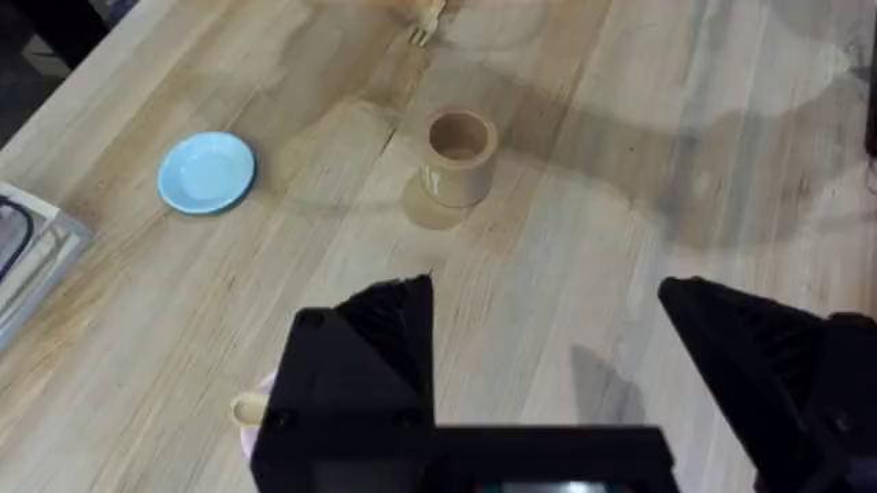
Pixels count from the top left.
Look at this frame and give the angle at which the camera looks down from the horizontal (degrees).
65 deg.
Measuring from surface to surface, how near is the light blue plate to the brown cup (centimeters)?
14.2 cm.
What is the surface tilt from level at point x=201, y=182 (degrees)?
0 deg.
